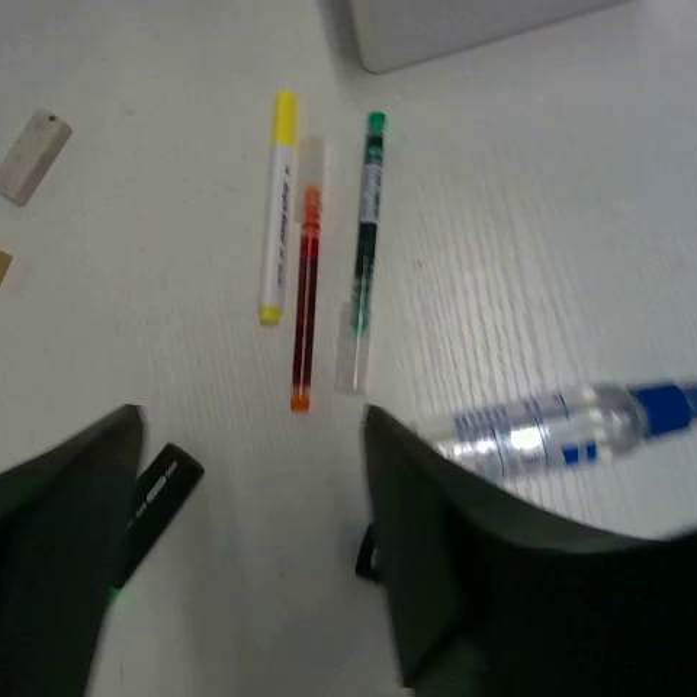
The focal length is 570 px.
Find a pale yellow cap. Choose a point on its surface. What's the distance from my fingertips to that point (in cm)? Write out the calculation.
Where the fingertips would meet: pixel (252, 420), depth ≈ 14.9 cm
Pale yellow cap: pixel (286, 102), depth ≈ 29.8 cm
Ahead = object depth - fingertip depth = 29.8 - 14.9 = 14.9 cm
Right of the fingertips ≈ 1.2 cm
Down from the fingertips ≈ -15.0 cm
Total distance = √(ahead² + right² + down²) = √(14.9² + 1.2² + (-15.0)²) = 21.2 cm
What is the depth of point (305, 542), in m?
0.274
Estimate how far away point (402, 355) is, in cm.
27.6
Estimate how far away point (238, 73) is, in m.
0.315
